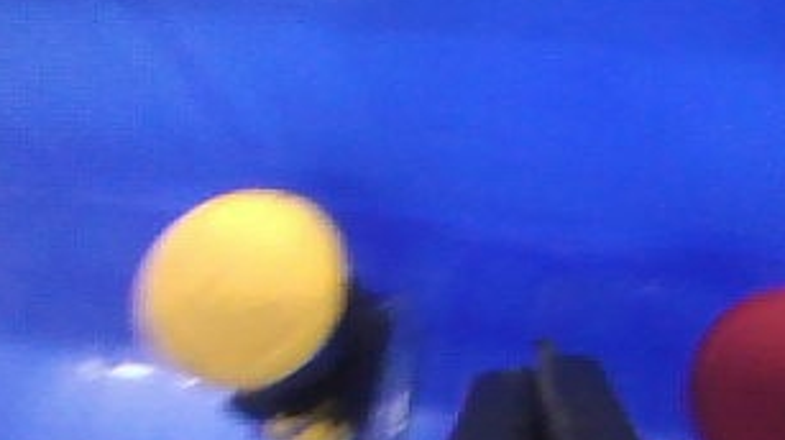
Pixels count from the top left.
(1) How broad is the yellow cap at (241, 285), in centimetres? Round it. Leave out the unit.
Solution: 4
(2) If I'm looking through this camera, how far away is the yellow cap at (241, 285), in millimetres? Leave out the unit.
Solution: 232
